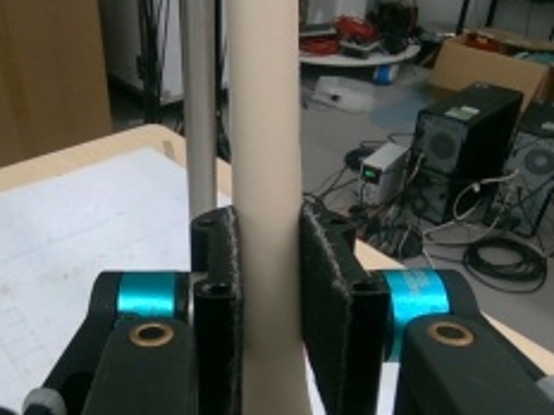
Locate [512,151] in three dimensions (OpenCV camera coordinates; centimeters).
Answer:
(68.8, -16.3, 163.6)

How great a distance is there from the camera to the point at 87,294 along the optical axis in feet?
1.467

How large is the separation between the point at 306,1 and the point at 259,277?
3.273 metres

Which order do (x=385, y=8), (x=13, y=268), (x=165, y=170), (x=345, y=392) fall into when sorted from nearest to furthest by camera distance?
(x=345, y=392)
(x=13, y=268)
(x=165, y=170)
(x=385, y=8)

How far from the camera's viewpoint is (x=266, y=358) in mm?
105

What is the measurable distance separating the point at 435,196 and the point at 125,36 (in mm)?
1477

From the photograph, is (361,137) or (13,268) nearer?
(13,268)

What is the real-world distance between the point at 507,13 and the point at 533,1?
148 millimetres

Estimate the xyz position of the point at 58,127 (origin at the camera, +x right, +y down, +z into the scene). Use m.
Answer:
(-0.847, -0.311, 1.940)

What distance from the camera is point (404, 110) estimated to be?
8.654ft

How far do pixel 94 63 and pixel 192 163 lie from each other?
1818mm

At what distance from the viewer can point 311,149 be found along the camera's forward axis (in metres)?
2.242

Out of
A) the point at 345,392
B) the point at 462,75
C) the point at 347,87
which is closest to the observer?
the point at 345,392

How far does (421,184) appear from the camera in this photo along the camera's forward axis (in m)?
1.755

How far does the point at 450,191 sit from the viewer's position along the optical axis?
1.702m

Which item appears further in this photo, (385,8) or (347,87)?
(385,8)

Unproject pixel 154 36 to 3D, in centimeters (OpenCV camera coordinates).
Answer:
(-34.1, -47.0, 142.2)

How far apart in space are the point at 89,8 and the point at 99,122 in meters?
0.434

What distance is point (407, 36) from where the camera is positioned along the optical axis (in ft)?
10.418

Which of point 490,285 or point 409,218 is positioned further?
point 409,218

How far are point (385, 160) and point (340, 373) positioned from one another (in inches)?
68.69

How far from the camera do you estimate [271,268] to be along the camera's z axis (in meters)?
0.104

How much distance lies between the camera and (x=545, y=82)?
2305 mm
